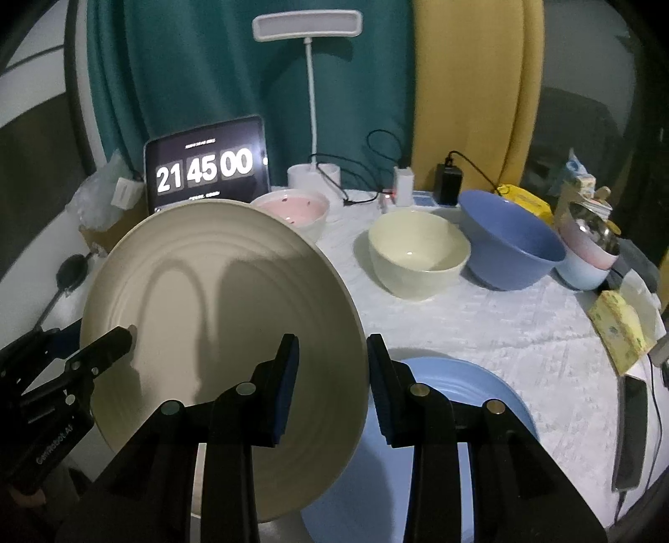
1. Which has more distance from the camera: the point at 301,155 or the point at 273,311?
the point at 301,155
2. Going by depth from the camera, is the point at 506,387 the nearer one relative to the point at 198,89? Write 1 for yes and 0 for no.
1
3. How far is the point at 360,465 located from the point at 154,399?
around 15.2 cm
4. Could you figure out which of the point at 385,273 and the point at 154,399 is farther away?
the point at 385,273
